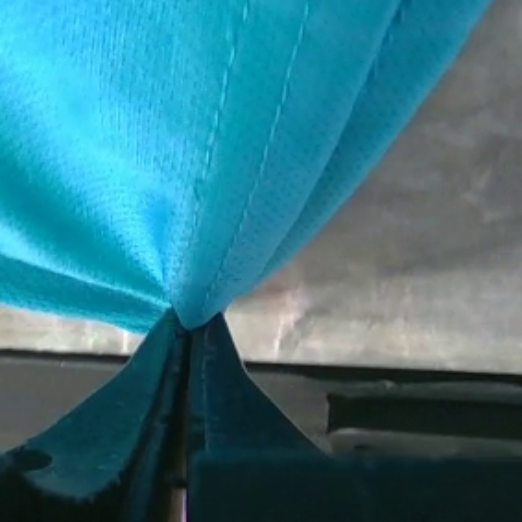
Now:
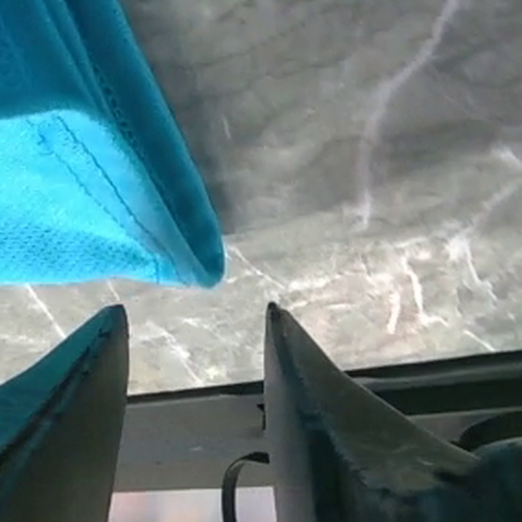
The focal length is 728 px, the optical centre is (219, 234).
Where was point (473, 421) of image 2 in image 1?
out of view
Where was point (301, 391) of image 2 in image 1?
on the gripper
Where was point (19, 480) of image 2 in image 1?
on the gripper
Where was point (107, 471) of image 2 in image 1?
on the gripper
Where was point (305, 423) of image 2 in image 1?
on the gripper
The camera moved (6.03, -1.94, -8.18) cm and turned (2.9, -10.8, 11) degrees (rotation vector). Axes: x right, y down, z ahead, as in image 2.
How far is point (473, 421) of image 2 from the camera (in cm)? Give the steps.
Match in image 1: out of view, so can't triangulate
Depth: about 23.3 cm
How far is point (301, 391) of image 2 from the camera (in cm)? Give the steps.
Match in image 1: it moves with the camera, so can't triangulate
Depth: about 9.8 cm
